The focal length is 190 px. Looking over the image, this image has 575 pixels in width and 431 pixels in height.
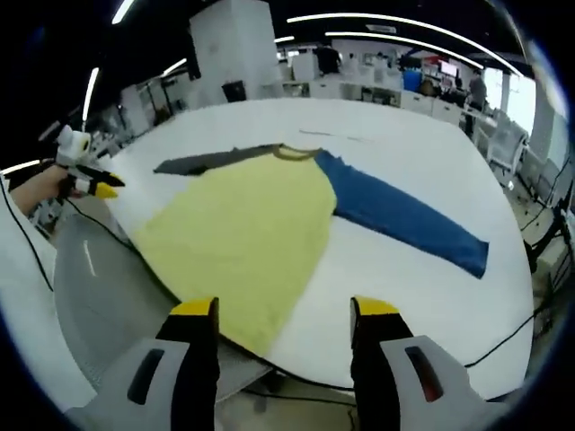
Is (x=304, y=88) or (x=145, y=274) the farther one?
(x=304, y=88)

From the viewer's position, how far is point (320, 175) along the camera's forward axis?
0.384m

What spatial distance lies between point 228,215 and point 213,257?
0.302 ft

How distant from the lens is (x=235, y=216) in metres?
0.332

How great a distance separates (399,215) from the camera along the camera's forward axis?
0.280 metres

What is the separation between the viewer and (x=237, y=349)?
0.176m

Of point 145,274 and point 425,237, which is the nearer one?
point 425,237

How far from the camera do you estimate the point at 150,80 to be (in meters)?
4.625

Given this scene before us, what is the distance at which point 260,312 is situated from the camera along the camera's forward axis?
20.6 centimetres

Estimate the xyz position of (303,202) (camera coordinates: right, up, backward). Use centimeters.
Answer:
(3.3, 2.4, -33.1)

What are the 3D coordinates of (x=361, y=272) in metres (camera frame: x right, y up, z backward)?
(0.101, -0.073, -0.226)

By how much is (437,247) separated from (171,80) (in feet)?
29.333

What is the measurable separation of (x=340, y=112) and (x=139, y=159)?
40.60 inches

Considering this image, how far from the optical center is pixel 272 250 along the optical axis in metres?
0.271

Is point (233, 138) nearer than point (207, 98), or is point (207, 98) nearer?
point (233, 138)

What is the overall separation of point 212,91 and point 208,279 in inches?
140.33

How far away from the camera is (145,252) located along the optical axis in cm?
29.6

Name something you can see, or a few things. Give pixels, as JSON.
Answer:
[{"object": "cable", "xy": [505, 339]}]
